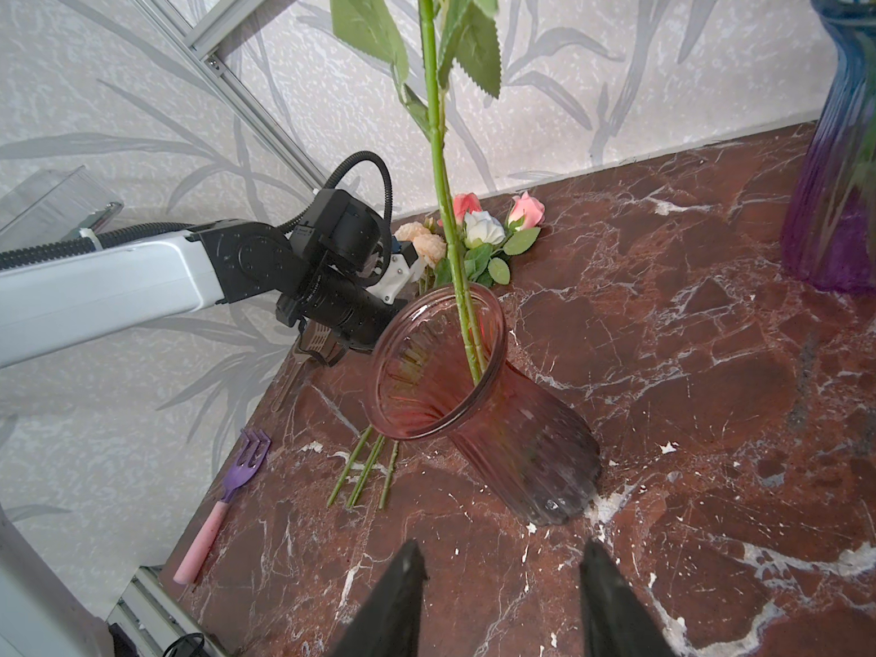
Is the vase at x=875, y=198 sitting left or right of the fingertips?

right

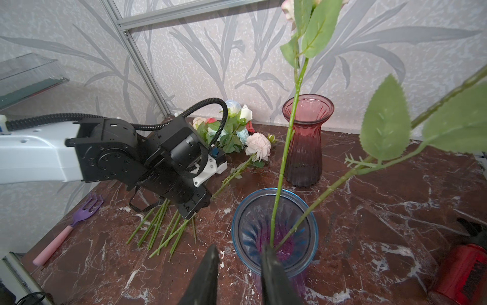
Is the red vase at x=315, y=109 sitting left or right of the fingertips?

right

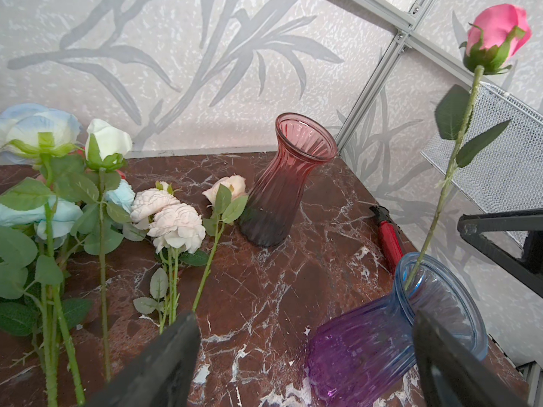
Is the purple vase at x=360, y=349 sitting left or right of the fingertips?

right

